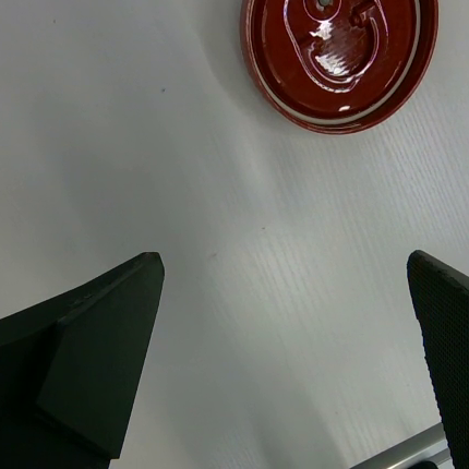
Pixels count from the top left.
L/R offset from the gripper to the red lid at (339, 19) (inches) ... right: 1.3
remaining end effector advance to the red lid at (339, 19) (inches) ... 6.3
